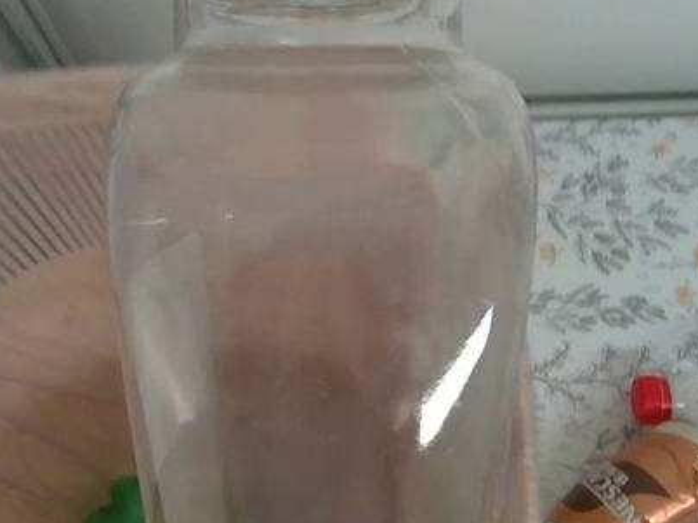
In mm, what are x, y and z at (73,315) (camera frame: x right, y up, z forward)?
(-141, -28, 341)

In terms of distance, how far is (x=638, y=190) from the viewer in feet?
1.79

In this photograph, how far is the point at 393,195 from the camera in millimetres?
82

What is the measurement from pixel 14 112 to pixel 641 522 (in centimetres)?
37.9

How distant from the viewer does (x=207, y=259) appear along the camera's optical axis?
7.7 centimetres

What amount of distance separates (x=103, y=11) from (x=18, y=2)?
0.260 ft

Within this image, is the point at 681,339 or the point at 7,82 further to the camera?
the point at 681,339

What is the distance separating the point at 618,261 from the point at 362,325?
48.7 cm

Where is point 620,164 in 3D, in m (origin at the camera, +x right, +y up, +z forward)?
(0.214, 0.076, 0.558)

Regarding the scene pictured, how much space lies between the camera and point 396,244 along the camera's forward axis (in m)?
0.08

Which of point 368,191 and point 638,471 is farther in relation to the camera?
point 638,471

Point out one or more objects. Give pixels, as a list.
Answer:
- clear bottle (318, 325)

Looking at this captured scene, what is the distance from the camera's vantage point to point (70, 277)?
320mm

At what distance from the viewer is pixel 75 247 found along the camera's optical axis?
305mm

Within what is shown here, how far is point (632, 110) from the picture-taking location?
23.26 inches

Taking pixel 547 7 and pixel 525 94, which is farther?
pixel 525 94

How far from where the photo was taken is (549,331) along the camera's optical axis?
0.50m

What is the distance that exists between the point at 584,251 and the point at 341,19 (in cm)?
47.3
